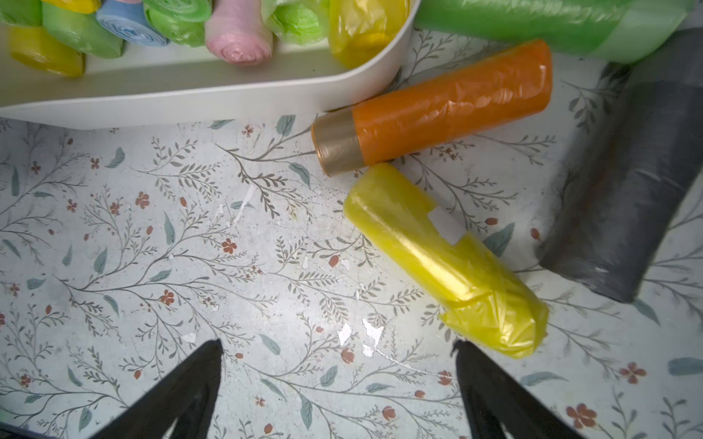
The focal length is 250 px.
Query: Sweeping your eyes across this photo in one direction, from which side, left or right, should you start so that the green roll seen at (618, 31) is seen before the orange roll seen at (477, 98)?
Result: right
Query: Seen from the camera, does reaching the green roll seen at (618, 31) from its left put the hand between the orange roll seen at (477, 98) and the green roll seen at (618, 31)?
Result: yes
